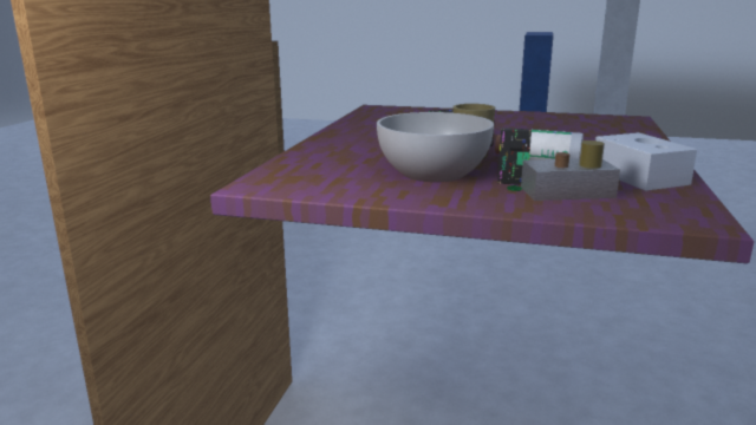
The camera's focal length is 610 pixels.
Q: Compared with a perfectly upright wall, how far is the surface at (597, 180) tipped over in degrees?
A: 0
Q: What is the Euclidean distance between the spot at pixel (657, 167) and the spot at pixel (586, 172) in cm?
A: 12
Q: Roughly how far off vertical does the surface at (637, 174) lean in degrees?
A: 0
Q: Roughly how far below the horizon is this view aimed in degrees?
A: 20
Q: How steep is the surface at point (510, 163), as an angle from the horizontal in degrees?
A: 90
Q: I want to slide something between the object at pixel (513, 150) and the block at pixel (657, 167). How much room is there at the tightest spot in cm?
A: 13
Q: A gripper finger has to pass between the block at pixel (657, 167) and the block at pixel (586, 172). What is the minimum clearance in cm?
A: 5
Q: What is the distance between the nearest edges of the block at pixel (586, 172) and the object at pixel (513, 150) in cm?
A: 1
